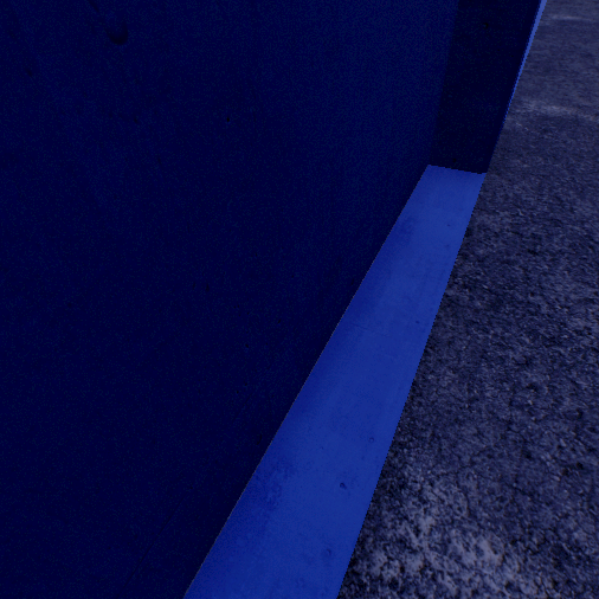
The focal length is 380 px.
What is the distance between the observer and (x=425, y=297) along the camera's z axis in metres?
2.36

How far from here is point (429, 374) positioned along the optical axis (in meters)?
2.06

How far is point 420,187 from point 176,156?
285 centimetres

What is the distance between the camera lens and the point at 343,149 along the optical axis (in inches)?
58.6

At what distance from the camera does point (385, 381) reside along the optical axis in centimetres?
200

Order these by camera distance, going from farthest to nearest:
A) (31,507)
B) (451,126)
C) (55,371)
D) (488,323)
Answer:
1. (451,126)
2. (488,323)
3. (31,507)
4. (55,371)

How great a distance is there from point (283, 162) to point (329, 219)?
52cm

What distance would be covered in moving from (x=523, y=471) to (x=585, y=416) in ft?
1.51

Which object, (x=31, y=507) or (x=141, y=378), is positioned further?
(x=141, y=378)

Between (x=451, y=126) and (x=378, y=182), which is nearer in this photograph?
(x=378, y=182)

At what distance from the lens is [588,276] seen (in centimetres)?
244

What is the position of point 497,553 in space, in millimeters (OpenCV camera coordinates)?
(772, 981, 1531)

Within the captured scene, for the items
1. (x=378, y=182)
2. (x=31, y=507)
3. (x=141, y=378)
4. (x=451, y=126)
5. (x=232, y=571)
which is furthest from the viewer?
(x=451, y=126)

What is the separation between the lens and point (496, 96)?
279cm

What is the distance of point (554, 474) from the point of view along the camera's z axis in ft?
5.57

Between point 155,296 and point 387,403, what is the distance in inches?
56.4

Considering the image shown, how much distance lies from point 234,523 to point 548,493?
52.2 inches

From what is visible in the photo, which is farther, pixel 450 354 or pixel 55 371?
pixel 450 354

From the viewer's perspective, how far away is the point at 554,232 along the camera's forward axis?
2.75m

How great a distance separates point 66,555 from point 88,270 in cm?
63

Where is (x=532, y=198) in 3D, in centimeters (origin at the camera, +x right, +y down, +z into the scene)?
(192, -84, 305)

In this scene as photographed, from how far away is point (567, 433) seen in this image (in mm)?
1804

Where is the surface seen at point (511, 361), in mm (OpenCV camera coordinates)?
(1159, 332, 2074)
